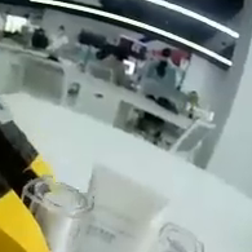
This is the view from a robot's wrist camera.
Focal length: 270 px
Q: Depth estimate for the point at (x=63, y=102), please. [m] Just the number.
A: 2.09
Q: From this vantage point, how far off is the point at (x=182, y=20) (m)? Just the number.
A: 5.12
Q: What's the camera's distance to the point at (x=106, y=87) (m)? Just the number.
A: 2.93
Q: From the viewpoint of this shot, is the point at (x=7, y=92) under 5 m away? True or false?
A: True
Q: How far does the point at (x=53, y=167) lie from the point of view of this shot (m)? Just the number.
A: 0.60
